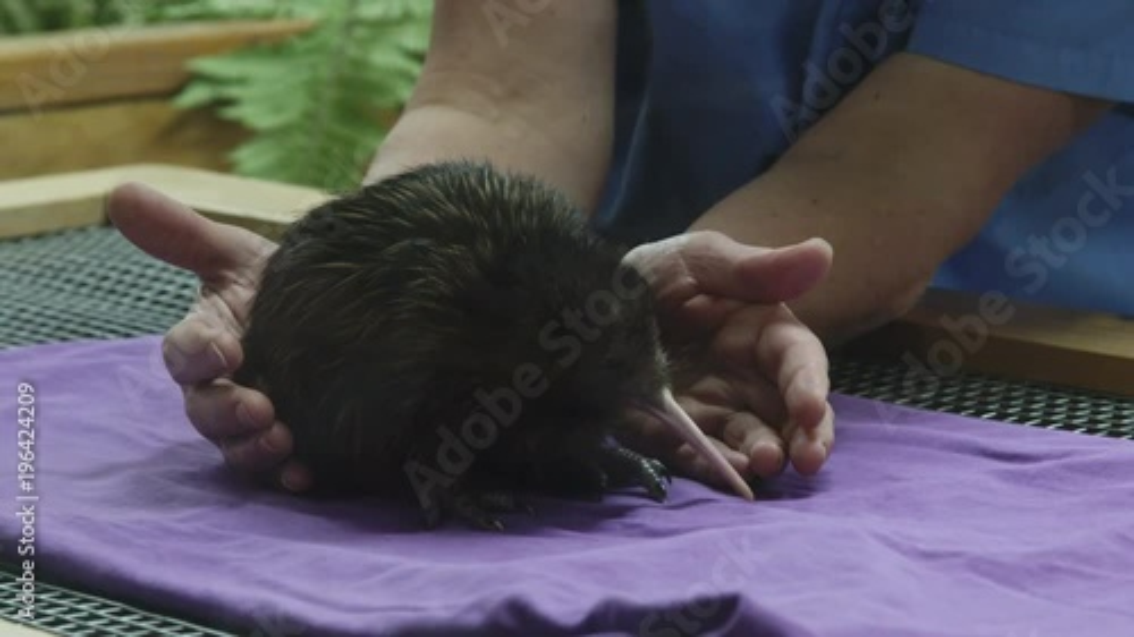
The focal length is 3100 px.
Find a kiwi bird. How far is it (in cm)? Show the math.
Pixel: (463, 347)
Edge pixels: (259, 289), (745, 483)
Apparent size = √((745 - 259)² + (483 - 289)²) = 523 px
Actual size ≈ 16.5 cm
Distance from the camera = focal length · actual size / apparent size = 3100 · 16.5 / 523 = 97.8 cm
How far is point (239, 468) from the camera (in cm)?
101.3
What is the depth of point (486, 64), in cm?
127.0
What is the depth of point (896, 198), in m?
1.148
